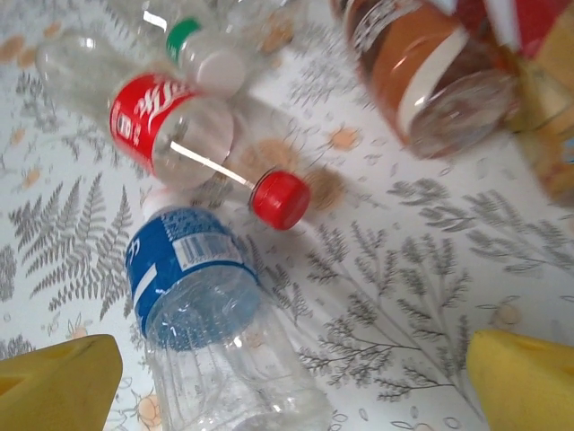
best vertical move in the frame to get closer to the blue-labelled bottle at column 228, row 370: down
Compared with the jaws, the blue-labelled bottle is further to the left in the image.
For the red cap at column 282, row 197 versus the blue-labelled bottle in the camera frame, the vertical direction is up.
